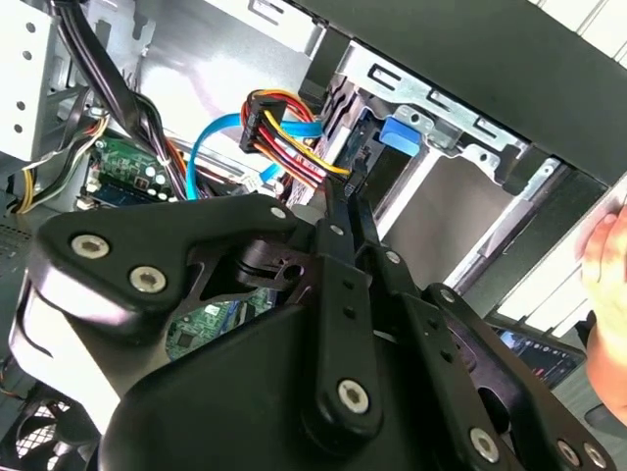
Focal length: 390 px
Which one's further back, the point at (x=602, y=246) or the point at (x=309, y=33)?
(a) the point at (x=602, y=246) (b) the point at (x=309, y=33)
a

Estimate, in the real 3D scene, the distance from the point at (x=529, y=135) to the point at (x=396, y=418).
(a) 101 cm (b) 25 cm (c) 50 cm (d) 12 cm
d

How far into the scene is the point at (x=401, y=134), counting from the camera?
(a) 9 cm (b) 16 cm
b

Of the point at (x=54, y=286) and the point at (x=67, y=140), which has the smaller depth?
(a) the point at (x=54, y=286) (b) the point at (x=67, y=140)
a

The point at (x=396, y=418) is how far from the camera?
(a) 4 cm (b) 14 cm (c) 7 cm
c

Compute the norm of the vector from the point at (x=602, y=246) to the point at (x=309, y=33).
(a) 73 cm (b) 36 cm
b

